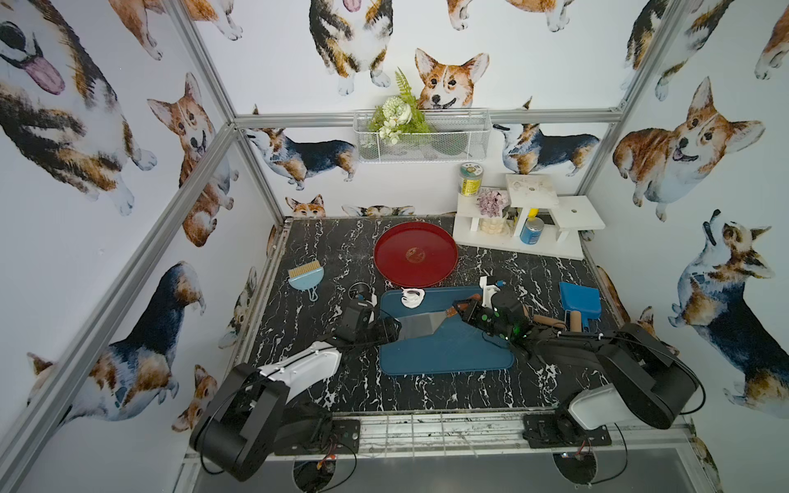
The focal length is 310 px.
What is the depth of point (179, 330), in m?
0.718
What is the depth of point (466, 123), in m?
0.941
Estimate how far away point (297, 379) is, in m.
0.501
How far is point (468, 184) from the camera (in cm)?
104.7
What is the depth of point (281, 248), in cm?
116.6
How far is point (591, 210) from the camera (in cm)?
104.3
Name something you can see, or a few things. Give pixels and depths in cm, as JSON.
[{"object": "wooden dough roller", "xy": [575, 316], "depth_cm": 93.6}, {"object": "blue rectangular tray", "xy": [455, 346], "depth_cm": 89.5}, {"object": "metal scraper wooden handle", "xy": [411, 327], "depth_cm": 88.8}, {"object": "white dough piece", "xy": [411, 298], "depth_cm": 98.8}, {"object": "artificial green white plant", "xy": [397, 114], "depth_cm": 80.1}, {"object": "yellow green can", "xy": [470, 174], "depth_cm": 102.7}]
